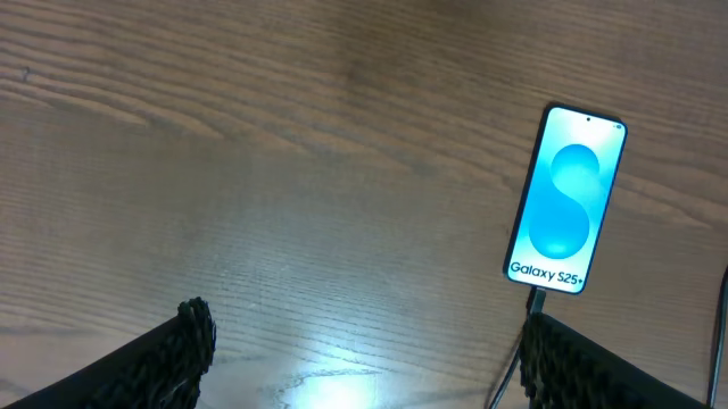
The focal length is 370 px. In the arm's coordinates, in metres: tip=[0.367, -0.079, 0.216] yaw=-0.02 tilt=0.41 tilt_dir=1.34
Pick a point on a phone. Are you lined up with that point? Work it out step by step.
Phone: pixel (582, 135)
Spot straight below the gripper: (341, 229)
Offset right in the image ≈ 0.206 m
Offset up in the image ≈ 0.083 m
Image right, in the arm's axes = (cos(yaw), sin(yaw)) = (cos(-0.02), sin(-0.02)) = (1.000, -0.020)
Image up, in the arm's axes = (-sin(yaw), cos(yaw)) = (0.020, 1.000)
Move = offset right * image right + offset up * image up = 0.206 * (1.000, -0.020) + 0.083 * (0.020, 1.000) = (0.208, 0.079) m
Target = tip + move = (0.367, -0.079) + (0.208, 0.079) = (0.575, 0.000) m
Length of the move = sqrt(0.208^2 + 0.079^2) = 0.222 m
Lined up (within 0.02 m)? 0.222 >= 0.02, so no
